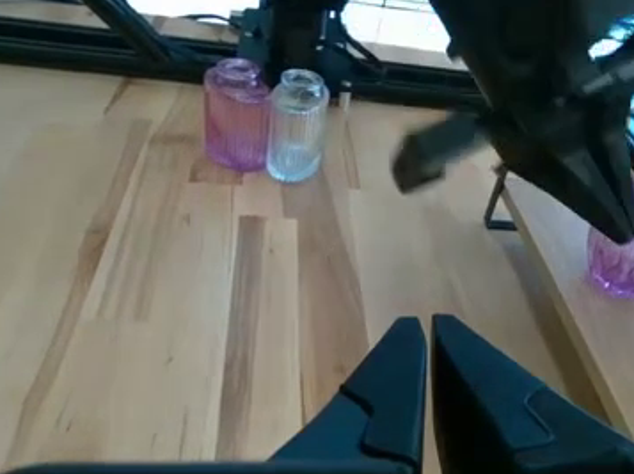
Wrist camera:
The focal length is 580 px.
A gripper closing on the pink vase near (237, 96) needs an opening of about 5.3 cm.
The longest measurement of the pink vase near (237, 96) is around 9.0 cm.
